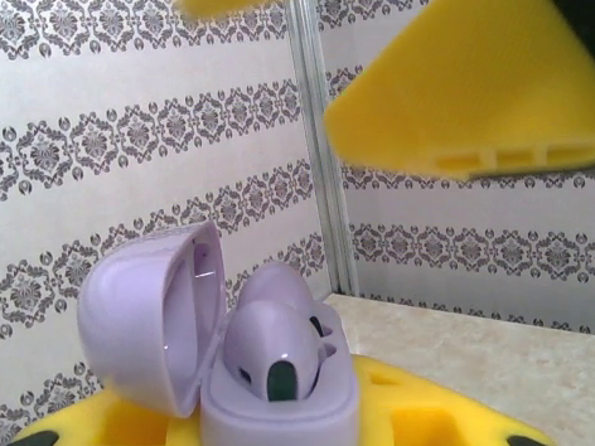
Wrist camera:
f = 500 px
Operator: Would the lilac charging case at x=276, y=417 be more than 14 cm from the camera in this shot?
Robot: Nope
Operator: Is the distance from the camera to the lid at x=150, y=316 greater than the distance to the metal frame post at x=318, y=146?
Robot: Nope
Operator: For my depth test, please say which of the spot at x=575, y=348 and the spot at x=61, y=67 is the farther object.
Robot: The spot at x=575, y=348
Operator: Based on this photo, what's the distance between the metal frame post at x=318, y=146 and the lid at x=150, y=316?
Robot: Roughly 80.8 cm
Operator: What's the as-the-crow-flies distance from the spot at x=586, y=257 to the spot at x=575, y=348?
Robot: Roughly 13.1 cm
